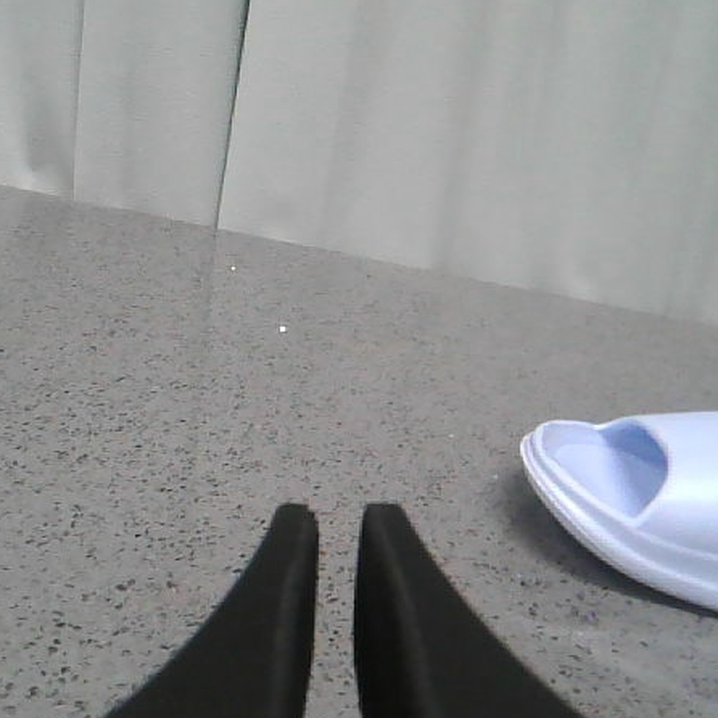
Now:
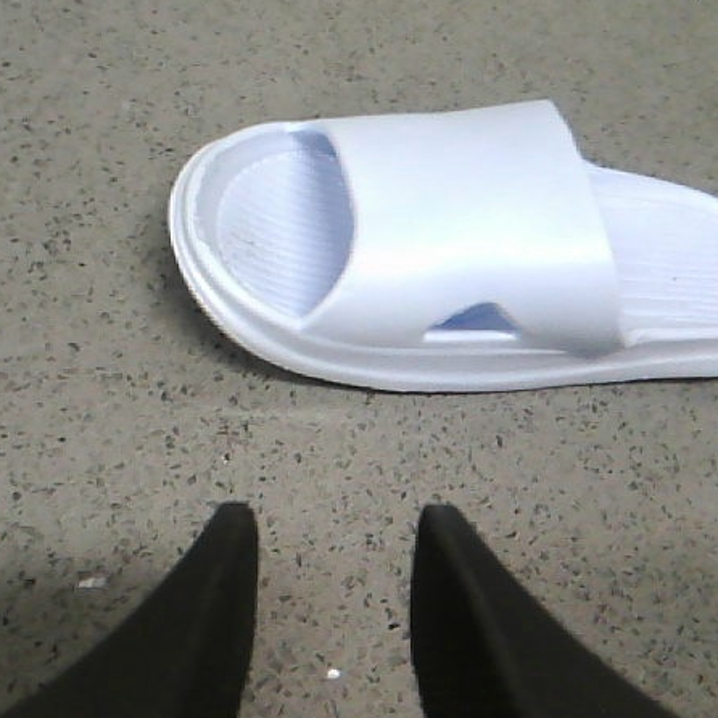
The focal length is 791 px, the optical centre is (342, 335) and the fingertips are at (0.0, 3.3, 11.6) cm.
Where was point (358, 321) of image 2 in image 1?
[683, 520]
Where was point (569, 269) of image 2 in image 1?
out of view
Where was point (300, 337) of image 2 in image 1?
[635, 533]
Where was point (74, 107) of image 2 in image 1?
[436, 426]
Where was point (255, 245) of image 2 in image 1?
[586, 479]
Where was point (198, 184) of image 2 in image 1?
[541, 433]
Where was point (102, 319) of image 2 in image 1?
[469, 532]
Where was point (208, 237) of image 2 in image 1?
[554, 458]
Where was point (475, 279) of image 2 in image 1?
out of view
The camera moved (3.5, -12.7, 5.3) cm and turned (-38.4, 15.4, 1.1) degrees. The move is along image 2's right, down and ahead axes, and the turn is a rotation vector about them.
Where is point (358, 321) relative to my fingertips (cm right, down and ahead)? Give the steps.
In image 1: (683, 520)
Lens distortion: small
With the camera's turn undone = (683, 520) rotated by (38.4, -15.4, -1.1) degrees = (459, -39)
Disparity in y = -39 - 321 = -360 px
Pixels from centre = -39 - 335 = -374 px
Depth = (focal length · move down - pixels from centre · move ahead) / disparity = (791 · (-12.7) - (-374) · 5.3) / (-360) = (-10045.7 - (-1982.2)) / (-360) = -8063.5 / (-360) = 22.4 cm
Right of the camera = (x - centre x) · depth / focal length = (358 - 342) · 22.4 / 791 = 0.5 cm
Down from the camera = (y - centre y) · depth / focal length = (321 - 335) · 22.4 / 791 = -0.4 cm
Offset = (right, down, depth) - fingertips = (0.5, -0.4, 22.4) - (0.0, 3.3, 11.6) = (0.5, -3.7, 10.8) cm
Would closing now pinch that exact spot? no
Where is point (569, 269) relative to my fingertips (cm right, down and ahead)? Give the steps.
In image 1: out of view, so can't triangulate
Depth by eye ≈ 23.2 cm
Right of the camera = (x - centre x) · depth / focal length = (569 - 342) · 23.2 / 791 = 6.7 cm
Down from the camera = (y - centre y) · depth / focal length = (269 - 335) · 23.2 / 791 = -1.9 cm
Offset = (right, down, depth) - fingertips = (6.7, -1.9, 23.2) - (0.0, 3.3, 11.6) = (6.7, -5.2, 11.6) cm
Would closing now pinch that exact spot? no
